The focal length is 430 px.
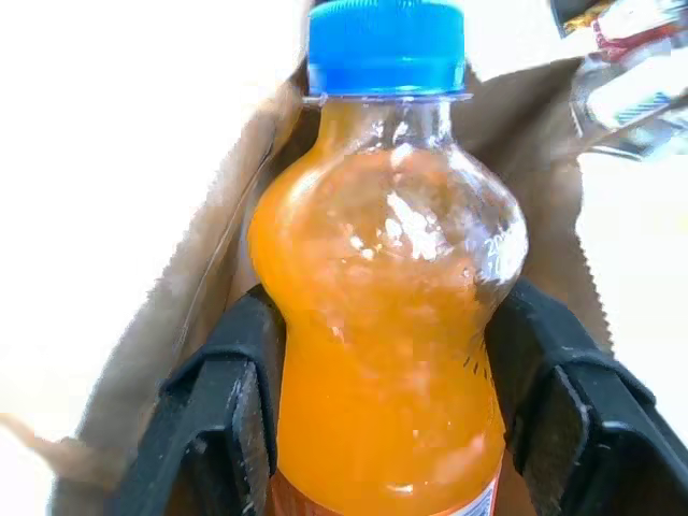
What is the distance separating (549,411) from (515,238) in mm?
33

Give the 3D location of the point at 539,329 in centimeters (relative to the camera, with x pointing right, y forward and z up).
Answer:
(3.6, 7.5, -1.3)

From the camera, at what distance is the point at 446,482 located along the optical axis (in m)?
0.09

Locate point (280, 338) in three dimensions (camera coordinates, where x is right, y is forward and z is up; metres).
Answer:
(-0.012, 0.086, -0.016)

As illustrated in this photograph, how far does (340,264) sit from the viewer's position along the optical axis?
7.7cm

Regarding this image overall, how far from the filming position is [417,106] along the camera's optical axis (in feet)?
0.25

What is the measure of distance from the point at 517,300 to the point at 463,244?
1.9cm

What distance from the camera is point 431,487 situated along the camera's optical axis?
0.305 feet

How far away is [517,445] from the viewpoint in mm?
80

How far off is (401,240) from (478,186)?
0.02 metres

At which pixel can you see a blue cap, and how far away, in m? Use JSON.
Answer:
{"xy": [387, 42], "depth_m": 0.071}

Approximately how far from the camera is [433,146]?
0.264ft

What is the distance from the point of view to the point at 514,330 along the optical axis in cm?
8.2

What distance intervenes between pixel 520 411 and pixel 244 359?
0.05 m

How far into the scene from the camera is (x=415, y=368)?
3.29 inches
